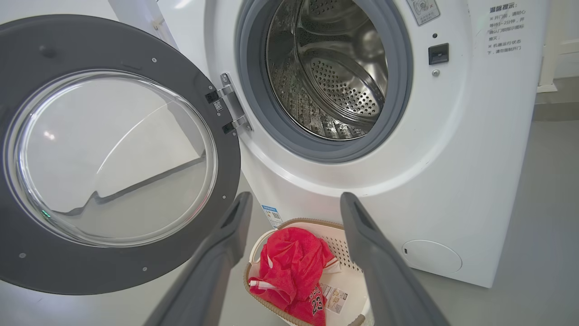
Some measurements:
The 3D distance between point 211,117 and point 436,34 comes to 39.8 centimetres.
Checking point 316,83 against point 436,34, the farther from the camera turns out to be point 316,83.
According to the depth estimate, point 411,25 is 25.4 centimetres from the camera.
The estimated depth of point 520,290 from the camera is 37.7 centimetres.
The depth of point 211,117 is 46.2 centimetres.
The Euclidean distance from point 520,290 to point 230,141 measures 63.8 centimetres.
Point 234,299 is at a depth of 56.7 centimetres.
